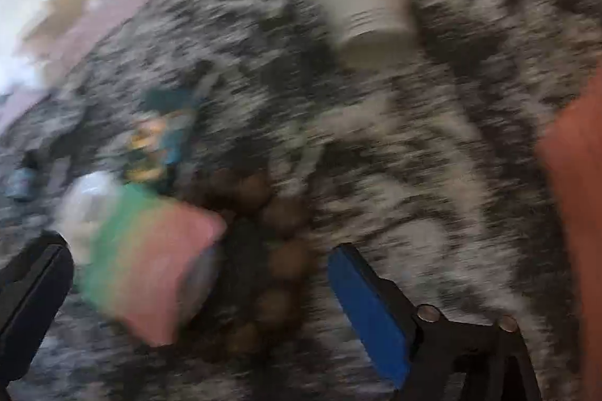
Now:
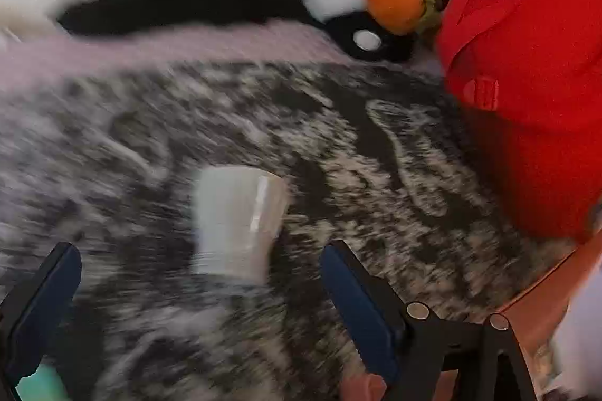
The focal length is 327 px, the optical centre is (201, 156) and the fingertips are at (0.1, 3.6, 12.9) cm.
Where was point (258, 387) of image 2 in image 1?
[451, 168]
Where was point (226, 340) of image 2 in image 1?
[398, 125]
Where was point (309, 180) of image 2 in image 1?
out of view
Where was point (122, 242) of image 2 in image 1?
[262, 71]
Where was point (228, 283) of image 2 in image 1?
[380, 67]
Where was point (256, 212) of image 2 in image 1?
out of view
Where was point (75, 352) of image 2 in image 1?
[241, 188]
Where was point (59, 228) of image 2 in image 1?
[198, 87]
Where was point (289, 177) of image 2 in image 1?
out of view
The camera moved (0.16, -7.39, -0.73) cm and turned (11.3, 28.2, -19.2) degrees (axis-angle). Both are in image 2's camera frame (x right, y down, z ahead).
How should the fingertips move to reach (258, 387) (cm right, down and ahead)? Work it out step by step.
Same point in image 1: (451, 168)
Lens distortion: too large to triangulate
Depth ≈ 15.0 cm
Right of the camera ≈ 3.3 cm
Down from the camera ≈ 13.1 cm
From the fingertips = (right, down, depth) - fingertips = (3.3, 13.1, 15.0) - (0.1, 3.6, 12.9) = (3.2, 9.5, 2.1) cm
Between the fingers? no
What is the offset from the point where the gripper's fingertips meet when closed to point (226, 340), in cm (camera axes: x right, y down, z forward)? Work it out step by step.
Same point in image 1: (398, 125)
Lens distortion: too large to triangulate
Depth ≈ 17.0 cm
Right of the camera ≈ 1.5 cm
Down from the camera ≈ 10.8 cm
From the fingertips = (right, down, depth) - fingertips = (1.5, 10.8, 17.0) - (0.1, 3.6, 12.9) = (1.4, 7.2, 4.1) cm
Between the fingers? no
